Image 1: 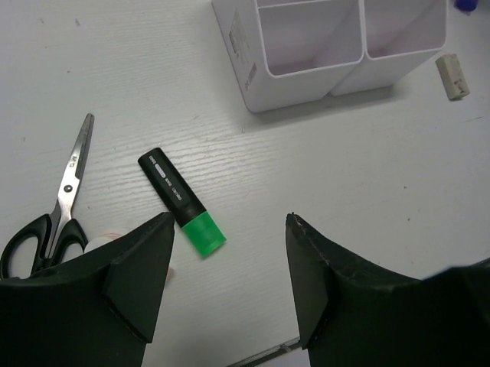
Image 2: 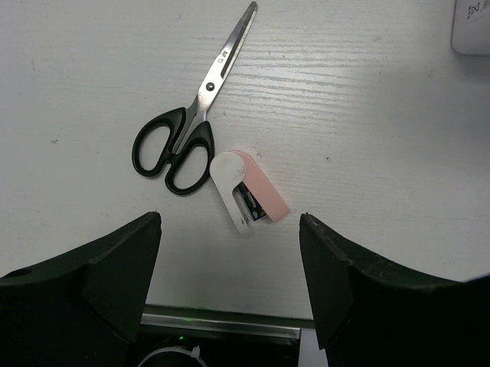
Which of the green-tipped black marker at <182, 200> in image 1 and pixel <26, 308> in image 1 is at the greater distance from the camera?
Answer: That's the green-tipped black marker at <182, 200> in image 1.
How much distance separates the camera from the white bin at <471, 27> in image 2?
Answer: Roughly 199 millimetres from the viewpoint.
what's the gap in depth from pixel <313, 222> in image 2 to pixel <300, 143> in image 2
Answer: Roughly 107 millimetres.
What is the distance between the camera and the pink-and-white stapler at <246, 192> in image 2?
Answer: The pink-and-white stapler at <246, 192> in image 2 sits about 221 millimetres away.
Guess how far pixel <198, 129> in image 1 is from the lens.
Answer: Looks like 293 millimetres.
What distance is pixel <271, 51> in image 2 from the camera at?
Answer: About 230 millimetres.
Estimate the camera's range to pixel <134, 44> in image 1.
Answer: 297 millimetres from the camera.
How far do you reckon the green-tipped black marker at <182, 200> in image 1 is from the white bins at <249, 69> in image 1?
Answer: approx 132 millimetres
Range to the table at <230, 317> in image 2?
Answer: I'd say 254 millimetres.
